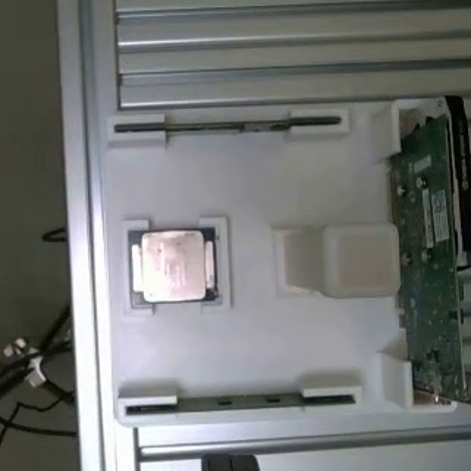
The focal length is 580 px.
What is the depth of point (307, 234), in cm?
30.1
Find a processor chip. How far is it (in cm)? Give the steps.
Location: (173, 263)
Opposite edges: (131, 268), (215, 265)
Apparent span = √((215 − 131)² + (268 − 265)²) = 84 px
Physical span ≈ 5.1 cm
Distance = focal length × physical span / apparent span = 580 × 5.1 / 84 = 35.2 cm
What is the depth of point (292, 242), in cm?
33.4
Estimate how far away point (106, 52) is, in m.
0.372
